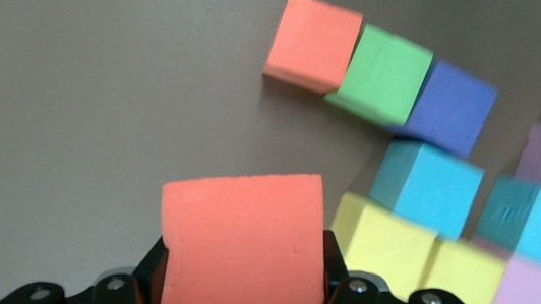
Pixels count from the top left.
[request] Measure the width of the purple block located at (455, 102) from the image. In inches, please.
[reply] I'd say 2.3 in.
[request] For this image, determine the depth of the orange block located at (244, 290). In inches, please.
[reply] 4.8 in from the camera.
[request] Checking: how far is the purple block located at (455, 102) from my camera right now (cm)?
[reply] Estimated at 31.6 cm.
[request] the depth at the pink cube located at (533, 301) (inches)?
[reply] 12.6 in.
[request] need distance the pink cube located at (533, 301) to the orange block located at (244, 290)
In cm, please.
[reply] Just about 31.4 cm.
